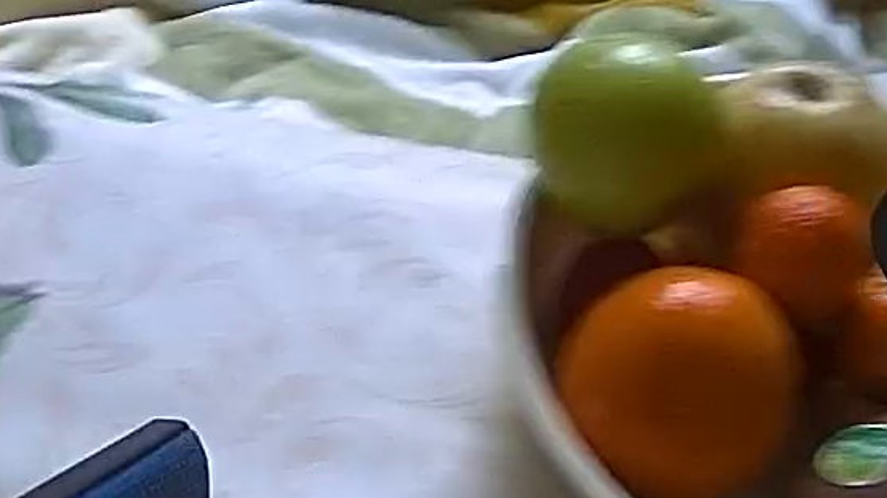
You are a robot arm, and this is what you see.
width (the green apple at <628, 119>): 1.9 inches
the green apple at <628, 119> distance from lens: 11.7 inches
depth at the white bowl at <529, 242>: 12.1 inches
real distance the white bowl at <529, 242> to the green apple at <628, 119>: 1.7 inches
